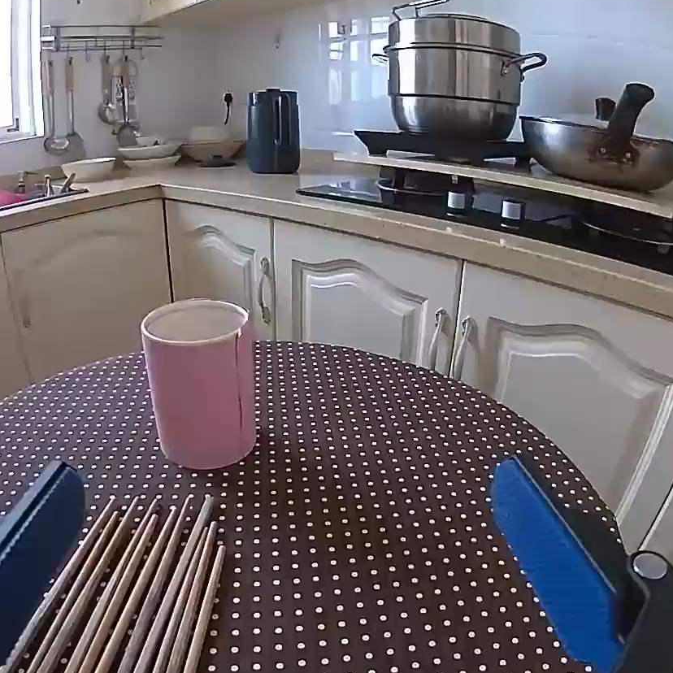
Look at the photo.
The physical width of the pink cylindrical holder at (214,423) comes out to 8 cm.
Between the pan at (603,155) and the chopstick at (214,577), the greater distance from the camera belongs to the pan.
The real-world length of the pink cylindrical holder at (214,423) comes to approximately 14 cm.
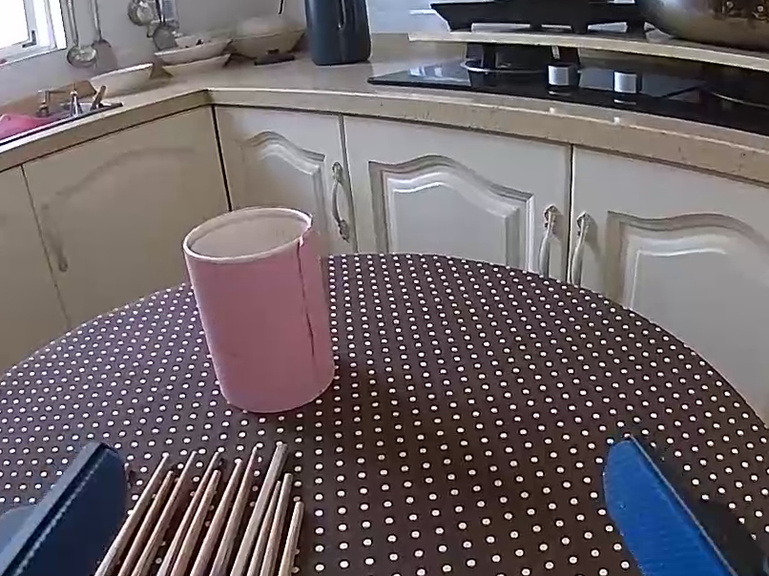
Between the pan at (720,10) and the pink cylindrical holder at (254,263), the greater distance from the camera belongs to the pan.
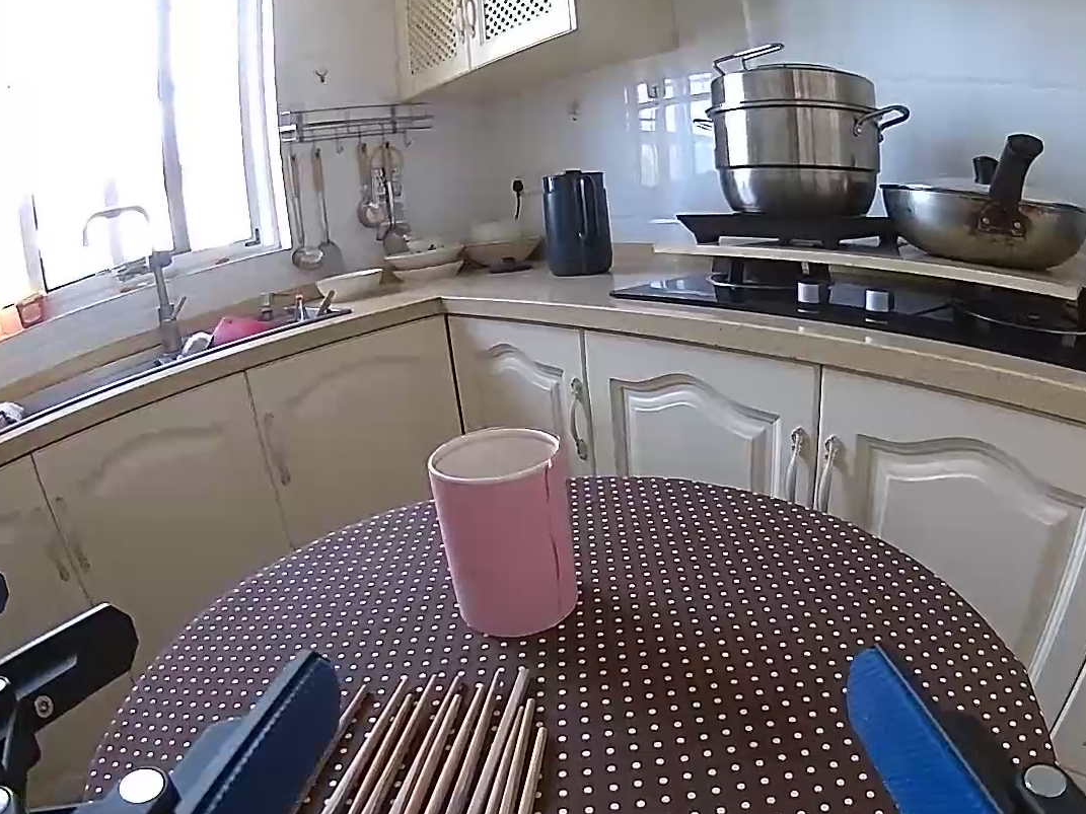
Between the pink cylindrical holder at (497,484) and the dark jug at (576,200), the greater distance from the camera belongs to the dark jug.
